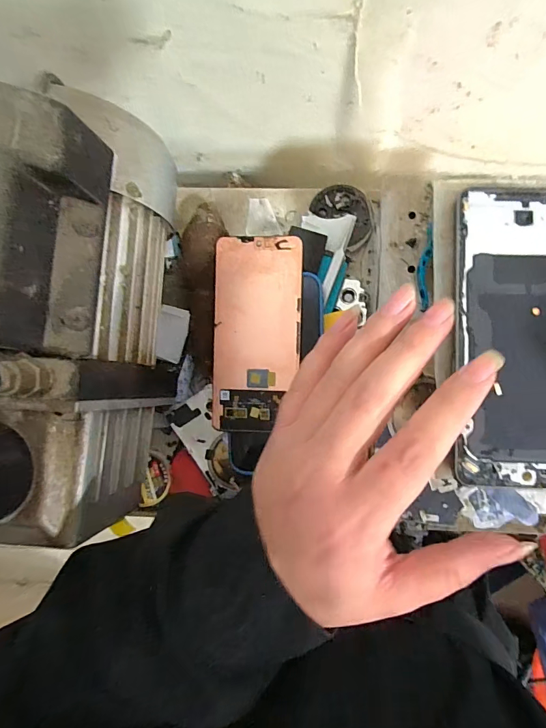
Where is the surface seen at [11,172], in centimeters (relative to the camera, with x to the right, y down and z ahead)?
(-12.3, -9.4, 21.3)

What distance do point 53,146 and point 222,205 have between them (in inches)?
7.02

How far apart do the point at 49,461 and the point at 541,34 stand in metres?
0.42

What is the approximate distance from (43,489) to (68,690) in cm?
10.6

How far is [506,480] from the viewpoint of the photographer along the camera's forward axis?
0.589 ft

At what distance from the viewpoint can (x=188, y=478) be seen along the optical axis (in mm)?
349

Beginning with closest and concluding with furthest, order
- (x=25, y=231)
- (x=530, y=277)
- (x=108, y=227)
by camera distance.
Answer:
(x=530, y=277)
(x=25, y=231)
(x=108, y=227)

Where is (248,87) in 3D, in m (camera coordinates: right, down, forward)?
(-0.014, -0.231, 0.330)

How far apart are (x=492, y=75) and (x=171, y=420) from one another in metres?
0.39

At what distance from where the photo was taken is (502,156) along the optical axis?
35.8 centimetres

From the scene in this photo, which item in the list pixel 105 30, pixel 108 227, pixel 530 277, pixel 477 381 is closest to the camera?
pixel 477 381

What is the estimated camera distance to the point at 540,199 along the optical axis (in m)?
0.19

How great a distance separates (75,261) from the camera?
0.799 ft

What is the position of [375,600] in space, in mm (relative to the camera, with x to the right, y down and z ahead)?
(48, 105, 161)

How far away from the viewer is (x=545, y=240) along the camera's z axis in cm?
18.6

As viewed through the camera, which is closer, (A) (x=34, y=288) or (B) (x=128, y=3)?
(A) (x=34, y=288)

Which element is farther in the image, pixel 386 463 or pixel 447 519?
pixel 447 519

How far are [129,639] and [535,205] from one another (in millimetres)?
337

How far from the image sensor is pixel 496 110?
1.017 feet

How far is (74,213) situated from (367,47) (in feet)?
0.77

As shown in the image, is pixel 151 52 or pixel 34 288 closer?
pixel 34 288

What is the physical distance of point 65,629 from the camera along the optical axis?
233mm

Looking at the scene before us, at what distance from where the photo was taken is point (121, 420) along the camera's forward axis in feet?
0.88
